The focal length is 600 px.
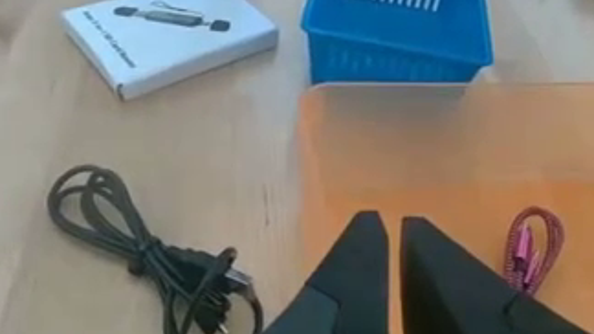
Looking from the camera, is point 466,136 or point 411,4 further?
point 411,4

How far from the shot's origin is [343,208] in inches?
12.69

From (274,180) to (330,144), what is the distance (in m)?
0.045

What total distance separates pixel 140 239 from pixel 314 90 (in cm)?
10.6

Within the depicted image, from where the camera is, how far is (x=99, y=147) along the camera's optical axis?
33.5cm

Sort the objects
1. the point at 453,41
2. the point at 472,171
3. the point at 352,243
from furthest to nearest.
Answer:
the point at 453,41 → the point at 472,171 → the point at 352,243

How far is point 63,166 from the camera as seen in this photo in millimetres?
324

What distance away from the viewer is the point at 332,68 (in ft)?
1.191

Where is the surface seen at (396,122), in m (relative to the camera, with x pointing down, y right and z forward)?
(-0.024, 0.053, 0.307)

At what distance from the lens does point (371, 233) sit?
0.098 metres

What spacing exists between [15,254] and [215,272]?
0.322ft

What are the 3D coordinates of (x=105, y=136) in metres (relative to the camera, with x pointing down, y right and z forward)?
(-0.017, -0.106, 0.343)

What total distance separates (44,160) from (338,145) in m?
0.155

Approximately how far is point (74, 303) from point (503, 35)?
36.7cm

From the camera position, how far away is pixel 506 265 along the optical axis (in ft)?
0.978

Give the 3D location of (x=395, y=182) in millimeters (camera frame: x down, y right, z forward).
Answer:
(8, 55, 330)

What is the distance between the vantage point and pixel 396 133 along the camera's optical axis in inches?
12.25

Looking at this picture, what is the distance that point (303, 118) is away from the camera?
0.274 meters

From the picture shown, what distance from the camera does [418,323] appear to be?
8.6cm

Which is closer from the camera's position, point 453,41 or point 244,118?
point 244,118

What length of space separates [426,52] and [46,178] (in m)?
0.216

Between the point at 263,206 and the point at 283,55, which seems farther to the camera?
the point at 283,55

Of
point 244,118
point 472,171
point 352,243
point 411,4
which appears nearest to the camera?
point 352,243
